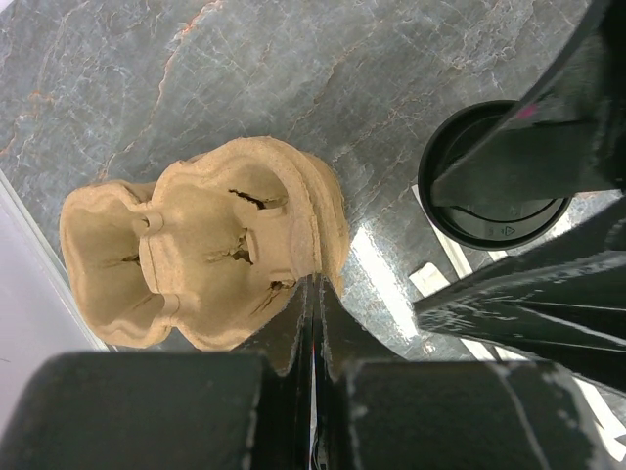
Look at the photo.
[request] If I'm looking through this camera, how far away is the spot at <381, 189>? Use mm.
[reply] 332 millimeters.
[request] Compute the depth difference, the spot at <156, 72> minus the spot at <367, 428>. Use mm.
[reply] 316 millimeters.
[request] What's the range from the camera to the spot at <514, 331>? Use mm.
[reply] 129 millimeters.
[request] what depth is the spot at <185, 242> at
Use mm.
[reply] 215 millimeters.
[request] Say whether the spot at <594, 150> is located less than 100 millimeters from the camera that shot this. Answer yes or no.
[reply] No.
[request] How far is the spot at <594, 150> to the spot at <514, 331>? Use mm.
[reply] 90 millimeters.
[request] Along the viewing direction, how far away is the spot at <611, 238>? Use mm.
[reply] 88 millimeters.
